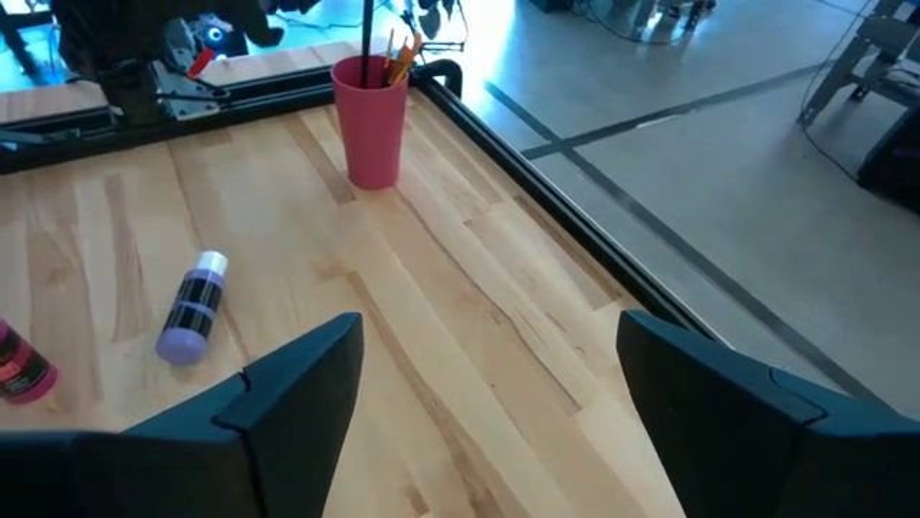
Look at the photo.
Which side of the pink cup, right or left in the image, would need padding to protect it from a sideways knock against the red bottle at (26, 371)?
left
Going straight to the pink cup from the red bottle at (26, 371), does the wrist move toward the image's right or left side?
right
